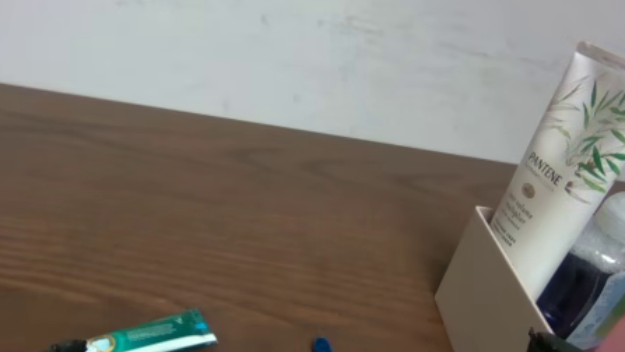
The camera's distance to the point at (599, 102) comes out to 24.9 cm.
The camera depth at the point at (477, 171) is 60.9 cm.
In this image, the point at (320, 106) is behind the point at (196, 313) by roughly 30.3 cm.
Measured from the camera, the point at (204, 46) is 55.8 cm away.
